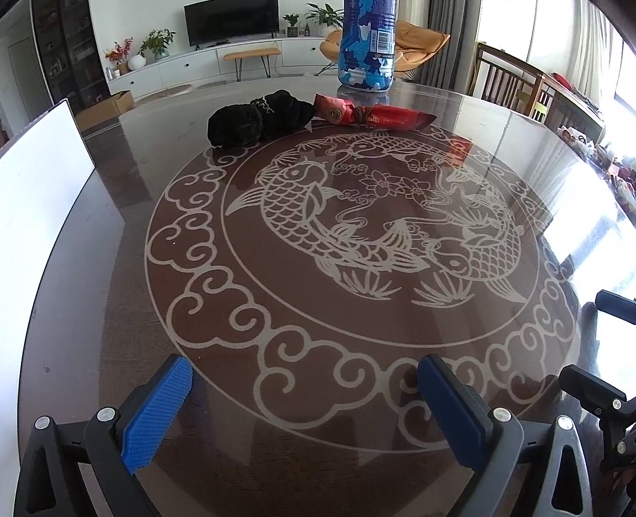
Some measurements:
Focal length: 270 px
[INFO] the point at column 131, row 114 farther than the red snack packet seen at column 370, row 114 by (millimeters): 99
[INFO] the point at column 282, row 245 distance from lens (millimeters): 155
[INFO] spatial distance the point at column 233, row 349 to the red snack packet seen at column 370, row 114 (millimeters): 249
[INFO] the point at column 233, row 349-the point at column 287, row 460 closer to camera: point at column 287, row 460
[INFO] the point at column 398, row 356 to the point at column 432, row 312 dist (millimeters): 32
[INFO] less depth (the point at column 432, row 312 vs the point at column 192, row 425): point at column 192, row 425
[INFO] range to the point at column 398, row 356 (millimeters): 116
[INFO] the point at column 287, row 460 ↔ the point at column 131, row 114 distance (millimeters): 537
